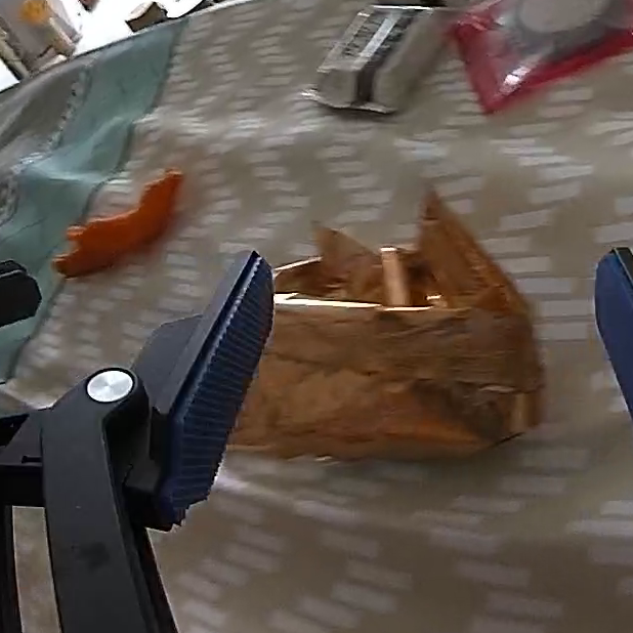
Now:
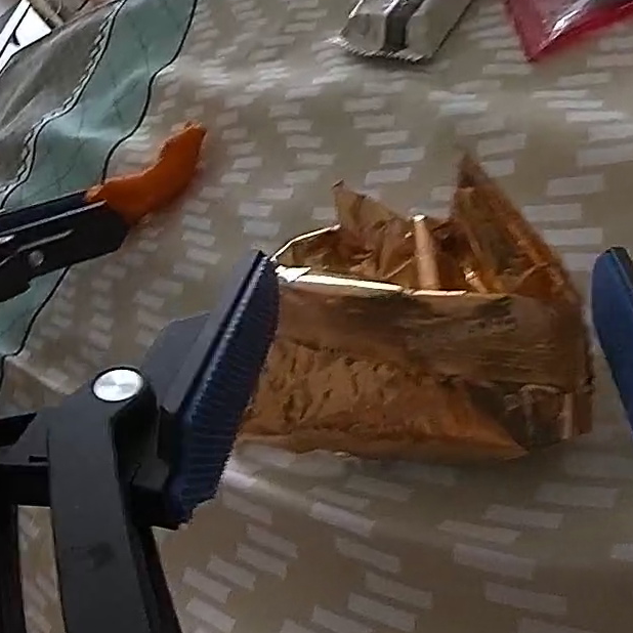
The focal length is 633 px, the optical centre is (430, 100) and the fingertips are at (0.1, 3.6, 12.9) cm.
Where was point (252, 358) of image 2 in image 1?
[246, 355]
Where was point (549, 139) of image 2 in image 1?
[503, 181]
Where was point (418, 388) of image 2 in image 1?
[389, 393]
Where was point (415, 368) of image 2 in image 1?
[386, 375]
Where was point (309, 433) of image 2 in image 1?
[292, 440]
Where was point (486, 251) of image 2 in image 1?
[446, 276]
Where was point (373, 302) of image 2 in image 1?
[349, 320]
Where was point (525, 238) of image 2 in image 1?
[482, 263]
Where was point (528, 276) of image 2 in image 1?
[484, 294]
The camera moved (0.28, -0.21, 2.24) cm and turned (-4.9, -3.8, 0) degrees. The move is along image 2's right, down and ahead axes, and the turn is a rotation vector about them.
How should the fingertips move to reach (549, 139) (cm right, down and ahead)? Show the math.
In image 1: (503, 181)
Lens distortion: small
Corrected for the turn = (503, 181) rotated by (4.9, 3.8, 0) degrees = (545, 127)
Parallax in y = 127 − 139 = -12 px
Pixels from centre = 127 − 100 = 27 px
Depth = (focal length × move down − pixels from centre × move ahead) ÷ parallax = (633 × (-0.21) − 27 × 2.24) ÷ (-12) = (-132.93 − 60.48) ÷ (-12) = -193.41 ÷ (-12) = 16.1 cm
Right of the camera = (x − centre x) × depth ÷ focal length = (549 − 430) × 16.1 ÷ 633 = 3.0 cm
Down from the camera = (y − centre y) × depth ÷ focal length = (139 − 100) × 16.1 ÷ 633 = 1.0 cm
From the fingertips = (right, down, depth) − fingertips = (3.0, 1.0, 16.1) − (0.1, 3.6, 12.9) = (2.9, -2.6, 3.2) cm
Would closing now pinch that exact spot? no
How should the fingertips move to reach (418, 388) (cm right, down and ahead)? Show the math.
In image 1: (389, 393)
Lens distortion: noticeable, but triangulation still works here
Corrected for the turn = (389, 393) rotated by (4.9, 3.8, 0) degrees = (432, 329)
Parallax in y = 329 − 388 = -59 px
Pixels from centre = 329 − 100 = 229 px
Depth = (focal length × move down − pixels from centre × move ahead) ÷ parallax = (633 × (-0.21) − 229 × 2.24) ÷ (-59) = (-132.93 − 512.96) ÷ (-59) = -645.89 ÷ (-59) = 10.9 cm
Right of the camera ≈ -0.2 cm
Down from the camera ≈ 5.4 cm
From the fingertips = (right, down, depth) − fingertips = (-0.2, 5.4, 10.9) − (0.1, 3.6, 12.9) = (-0.3, 1.8, -2.0) cm
Would closing now pinch that exact spot? maybe
